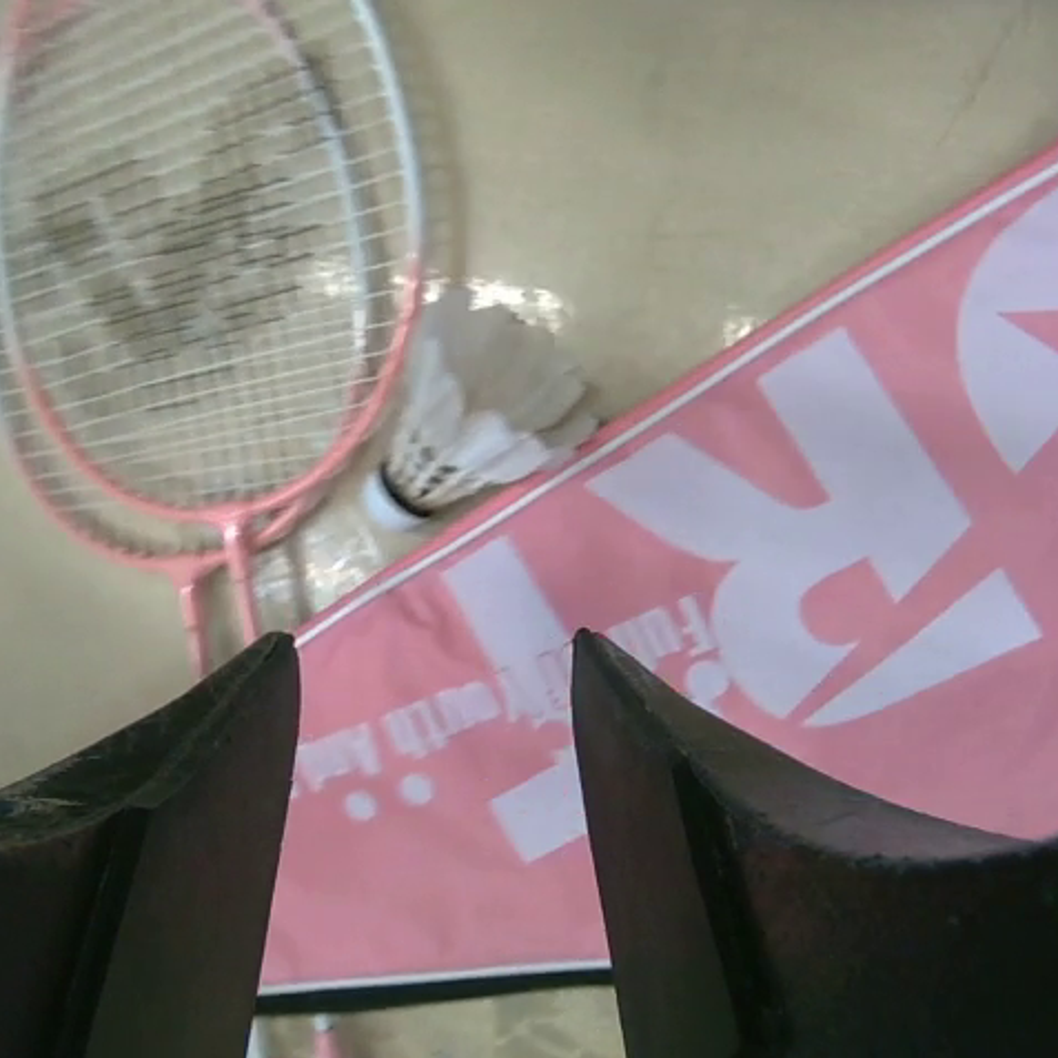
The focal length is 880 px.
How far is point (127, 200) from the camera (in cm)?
34.4
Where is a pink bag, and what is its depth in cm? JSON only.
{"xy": [857, 533], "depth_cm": 24.7}
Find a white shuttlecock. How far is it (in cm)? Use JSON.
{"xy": [493, 415], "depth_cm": 25.0}
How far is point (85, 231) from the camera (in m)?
0.354
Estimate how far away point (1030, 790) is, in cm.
24.2
